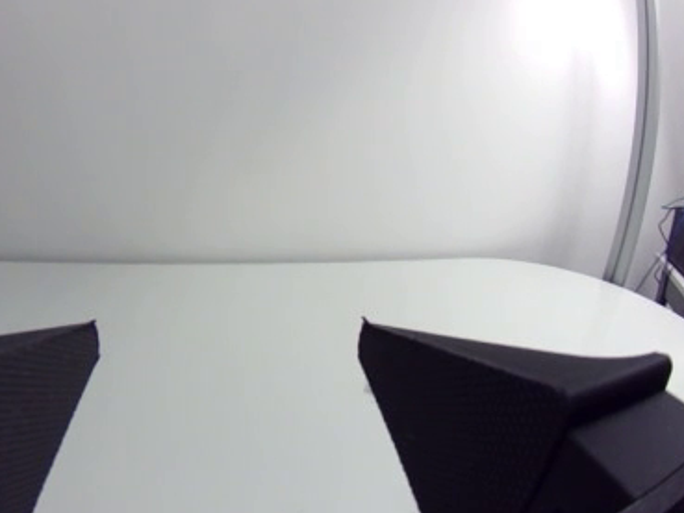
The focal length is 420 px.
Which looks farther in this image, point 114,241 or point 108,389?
point 114,241

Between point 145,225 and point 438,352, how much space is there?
28.94 inches

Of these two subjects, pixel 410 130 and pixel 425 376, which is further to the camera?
pixel 410 130

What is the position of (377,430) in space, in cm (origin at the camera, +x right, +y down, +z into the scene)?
(4.8, 19.0, 44.0)

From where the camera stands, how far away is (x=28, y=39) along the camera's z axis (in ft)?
1.615

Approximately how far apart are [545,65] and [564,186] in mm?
345

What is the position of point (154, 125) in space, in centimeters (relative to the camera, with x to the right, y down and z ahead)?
(-31.4, -22.7, 64.5)

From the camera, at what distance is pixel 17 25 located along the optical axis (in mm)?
472

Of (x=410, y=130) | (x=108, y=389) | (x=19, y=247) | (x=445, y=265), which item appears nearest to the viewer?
(x=108, y=389)

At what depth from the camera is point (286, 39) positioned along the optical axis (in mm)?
670

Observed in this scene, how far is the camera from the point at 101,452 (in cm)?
32.5

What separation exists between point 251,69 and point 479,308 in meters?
0.596

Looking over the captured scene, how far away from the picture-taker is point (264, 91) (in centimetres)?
69.4

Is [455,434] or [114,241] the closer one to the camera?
[455,434]

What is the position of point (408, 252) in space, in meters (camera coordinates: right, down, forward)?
(0.153, -0.007, 0.954)

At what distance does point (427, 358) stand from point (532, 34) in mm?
1059

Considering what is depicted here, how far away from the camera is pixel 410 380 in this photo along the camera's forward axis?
0.096 meters

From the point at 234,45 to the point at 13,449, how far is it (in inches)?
28.31

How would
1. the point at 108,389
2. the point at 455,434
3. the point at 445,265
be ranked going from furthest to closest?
1. the point at 445,265
2. the point at 108,389
3. the point at 455,434

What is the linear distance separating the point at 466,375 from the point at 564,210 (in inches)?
49.03

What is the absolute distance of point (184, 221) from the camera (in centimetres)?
73.7

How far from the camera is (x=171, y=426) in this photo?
0.386 m

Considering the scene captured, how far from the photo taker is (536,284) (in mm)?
908
